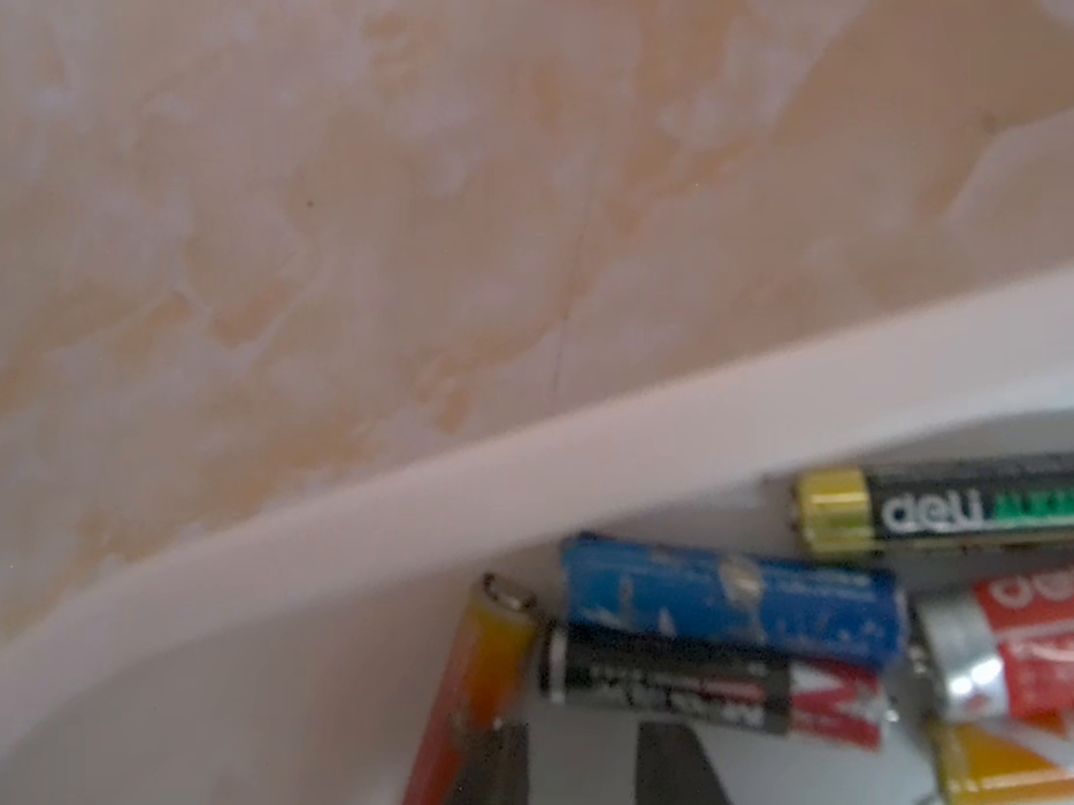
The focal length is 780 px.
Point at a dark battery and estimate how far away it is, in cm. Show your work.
Position in the image: (751, 689)
Endpoints: (538, 658), (886, 710)
Apparent size = sqrt((886 - 538)^2 + (710 - 658)^2) = 352 px
True size: about 4.3 cm
Distance from the camera = focal length * true size / apparent size = 780 * 4.3 / 352 = 9.5 cm
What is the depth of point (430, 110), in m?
0.116
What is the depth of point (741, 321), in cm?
10.7
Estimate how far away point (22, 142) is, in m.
0.129
